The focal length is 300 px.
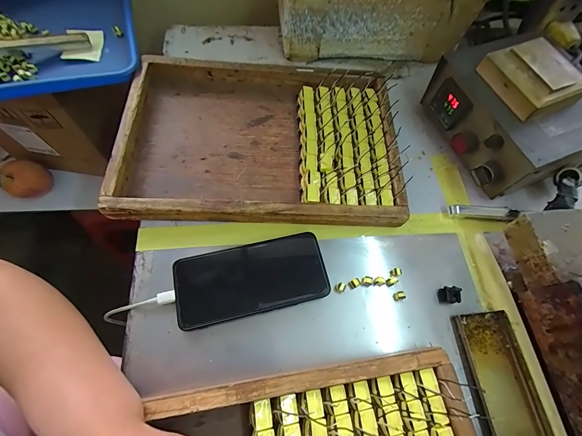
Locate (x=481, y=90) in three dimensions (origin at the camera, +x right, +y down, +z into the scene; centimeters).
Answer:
(22.4, -15.0, 34.9)

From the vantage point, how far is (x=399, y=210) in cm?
34.5

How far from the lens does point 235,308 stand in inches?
12.22

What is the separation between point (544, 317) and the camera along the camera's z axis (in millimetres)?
290

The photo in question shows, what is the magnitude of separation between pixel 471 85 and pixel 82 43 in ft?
1.748

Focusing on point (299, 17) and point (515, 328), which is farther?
point (299, 17)

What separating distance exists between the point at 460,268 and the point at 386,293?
97mm

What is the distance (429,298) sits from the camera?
34.3cm

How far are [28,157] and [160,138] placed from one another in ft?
1.284

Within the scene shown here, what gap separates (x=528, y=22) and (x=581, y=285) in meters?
0.383

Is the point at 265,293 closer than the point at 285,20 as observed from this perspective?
Yes

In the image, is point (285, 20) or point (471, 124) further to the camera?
point (285, 20)

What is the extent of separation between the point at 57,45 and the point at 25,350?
0.407 m

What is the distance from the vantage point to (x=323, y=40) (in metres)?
0.446

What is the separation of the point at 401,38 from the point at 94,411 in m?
0.570

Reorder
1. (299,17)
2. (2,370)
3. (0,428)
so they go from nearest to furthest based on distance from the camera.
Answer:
(2,370)
(0,428)
(299,17)

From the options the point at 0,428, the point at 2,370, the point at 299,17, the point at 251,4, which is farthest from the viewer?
the point at 251,4

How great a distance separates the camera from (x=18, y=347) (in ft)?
0.755

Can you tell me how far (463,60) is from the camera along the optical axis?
362mm

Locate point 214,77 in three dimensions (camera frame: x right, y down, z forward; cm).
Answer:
(-11.0, -20.2, 42.9)

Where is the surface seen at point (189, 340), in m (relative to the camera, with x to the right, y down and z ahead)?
(-0.105, 0.127, 0.308)

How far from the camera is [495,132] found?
0.348 metres

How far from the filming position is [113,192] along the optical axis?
0.333 metres
